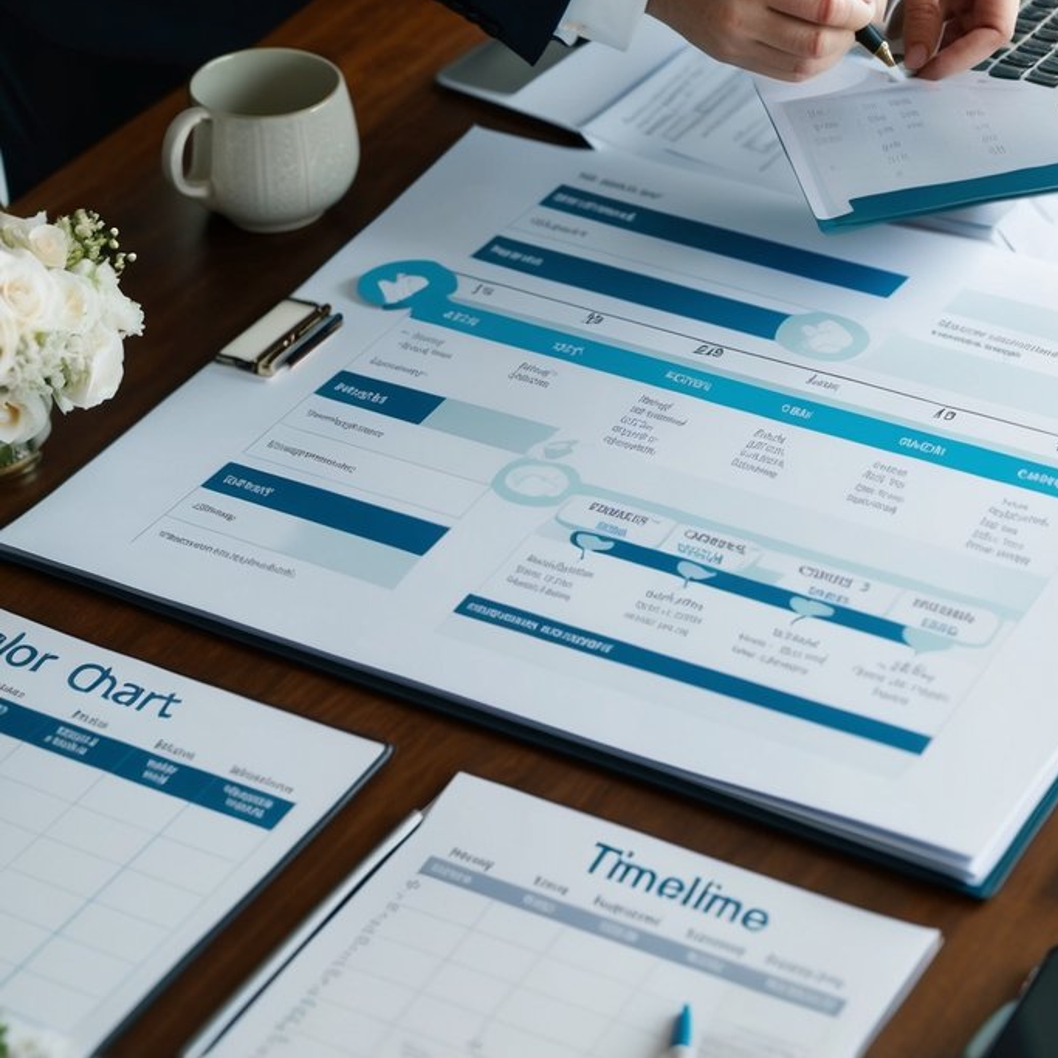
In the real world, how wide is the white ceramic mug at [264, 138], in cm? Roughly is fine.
11 centimeters

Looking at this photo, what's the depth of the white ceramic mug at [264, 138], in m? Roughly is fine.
1.82 meters

